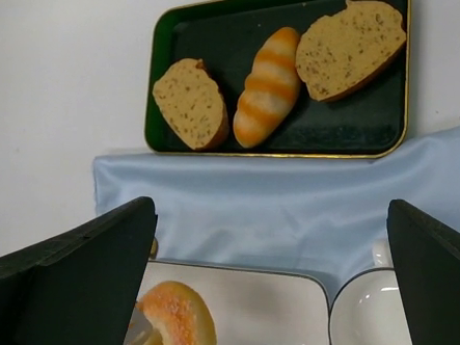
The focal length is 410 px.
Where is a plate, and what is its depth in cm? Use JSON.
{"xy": [270, 316], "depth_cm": 40.8}
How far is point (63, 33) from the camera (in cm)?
62.5
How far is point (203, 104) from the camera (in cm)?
45.9
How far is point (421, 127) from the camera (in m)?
0.38
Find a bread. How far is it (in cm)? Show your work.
Pixel: (346, 48)
Endpoints: (302, 78), (399, 12)
Apparent size = sqrt((399 - 302)^2 + (78 - 12)^2) = 117 px
Physical size ≈ 10.8 cm
Depth = focal length * physical size / apparent size = 410 * 10.8 / 117 = 37.8 cm
